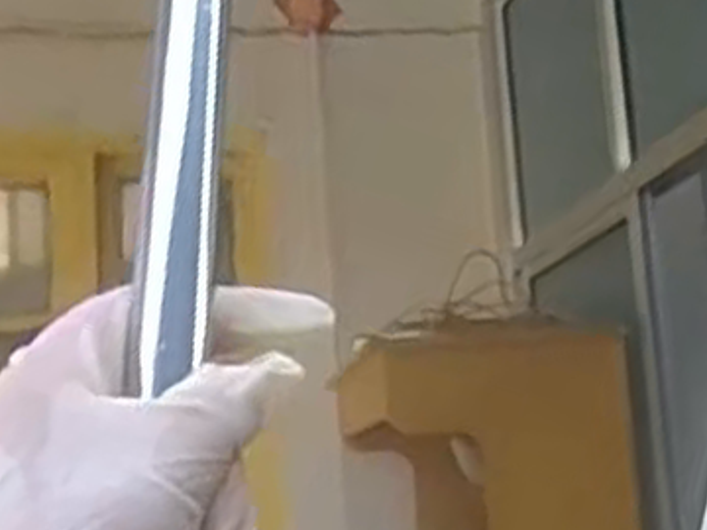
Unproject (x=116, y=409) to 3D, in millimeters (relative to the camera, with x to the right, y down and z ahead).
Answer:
(-55, 34, 342)

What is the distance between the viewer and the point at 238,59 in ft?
9.14

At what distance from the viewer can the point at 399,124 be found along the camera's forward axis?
114.30 inches

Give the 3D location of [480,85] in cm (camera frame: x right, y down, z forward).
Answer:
(26.3, -37.0, 282.3)

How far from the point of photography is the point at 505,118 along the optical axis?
2.83 m

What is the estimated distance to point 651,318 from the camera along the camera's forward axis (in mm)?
2116

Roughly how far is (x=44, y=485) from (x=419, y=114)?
2.59 m

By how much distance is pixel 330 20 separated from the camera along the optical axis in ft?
9.29

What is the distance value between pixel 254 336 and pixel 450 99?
8.184 feet

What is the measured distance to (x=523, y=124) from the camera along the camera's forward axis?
9.210 ft

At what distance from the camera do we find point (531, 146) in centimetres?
281.6

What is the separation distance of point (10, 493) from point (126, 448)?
1.06 inches

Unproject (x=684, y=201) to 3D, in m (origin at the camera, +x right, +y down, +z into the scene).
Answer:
(0.502, -0.096, 2.049)

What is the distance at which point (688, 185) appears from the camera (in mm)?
2048

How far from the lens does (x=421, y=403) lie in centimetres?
207.8

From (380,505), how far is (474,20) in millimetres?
981
